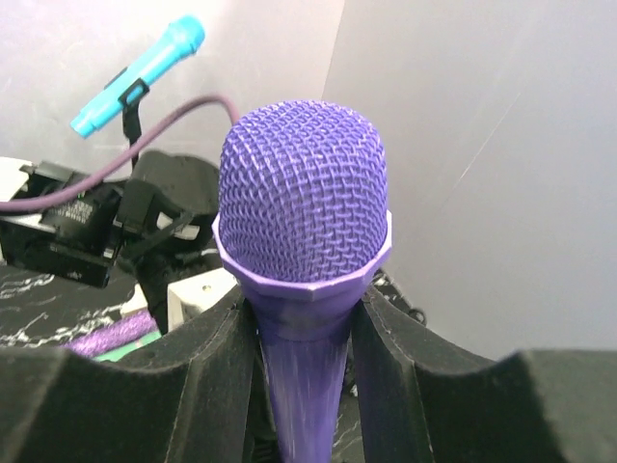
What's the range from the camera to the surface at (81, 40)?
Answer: 59.1 centimetres
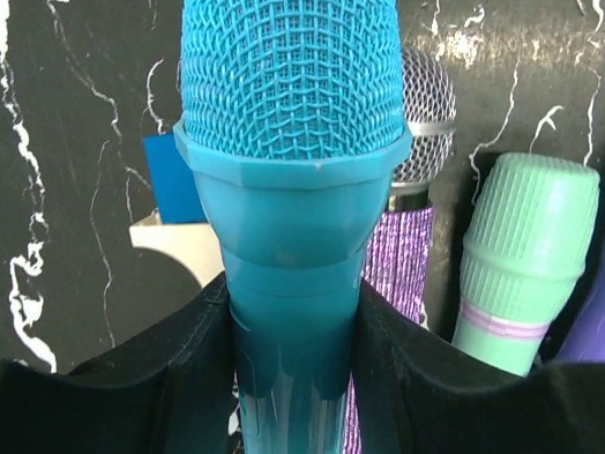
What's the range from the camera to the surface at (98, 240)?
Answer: 24.6 centimetres
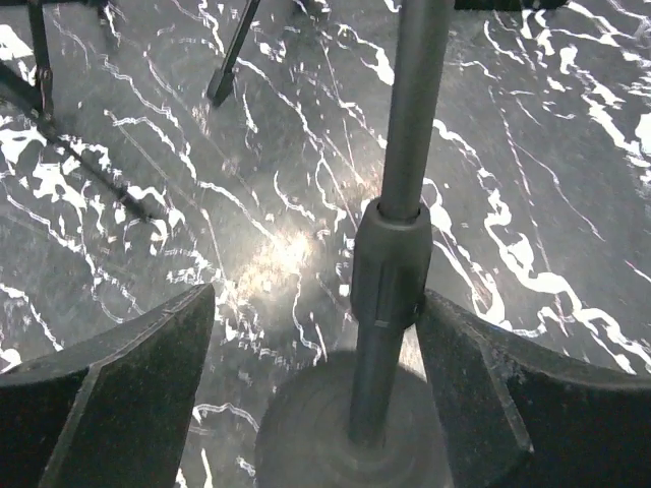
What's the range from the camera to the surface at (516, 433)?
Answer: 7.4 centimetres
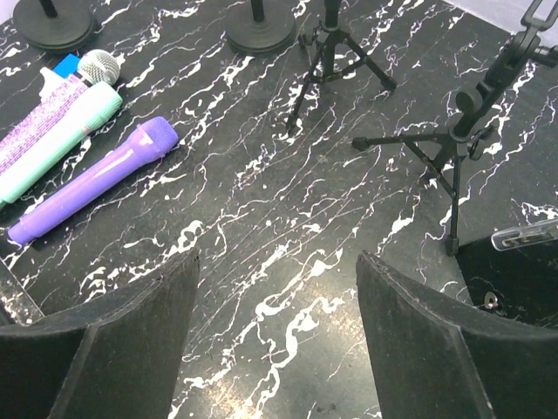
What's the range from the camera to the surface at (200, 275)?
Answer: 39.8 centimetres
